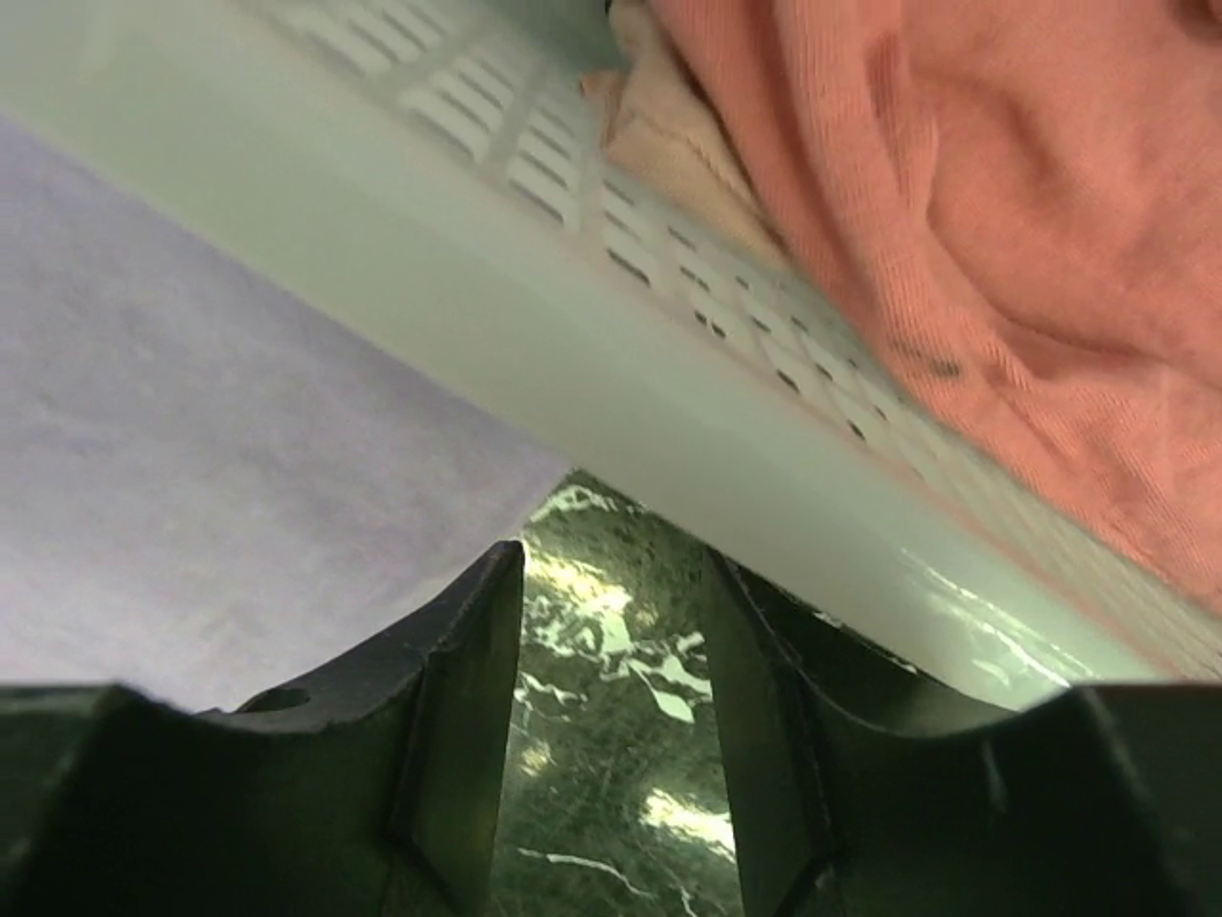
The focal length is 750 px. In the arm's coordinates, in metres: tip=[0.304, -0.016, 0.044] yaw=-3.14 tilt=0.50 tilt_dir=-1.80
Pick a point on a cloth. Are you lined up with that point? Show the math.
Cloth: pixel (990, 176)
Where the gripper would land: (592, 487)
Error right in the picture ≈ 0.064 m
Error up in the picture ≈ 0.072 m
Picture right, in the arm's axes = (cos(yaw), sin(yaw)) = (cos(-3.14), sin(-3.14)) = (-1.000, -0.002)
Picture up, in the arm's axes = (-sin(yaw), cos(yaw)) = (0.002, -1.000)
Move = error right × picture right + error up × picture up = 0.064 × (-1.000, -0.002) + 0.072 × (0.002, -1.000) = (-0.064, -0.072) m
Target = tip + move = (0.304, -0.016) + (-0.064, -0.072) = (0.240, -0.088) m
Distance to move = √((-0.064)² + (-0.072)²) = 0.096 m
Lined up (within 0.02 m)? 0.096 ≥ 0.02, so no
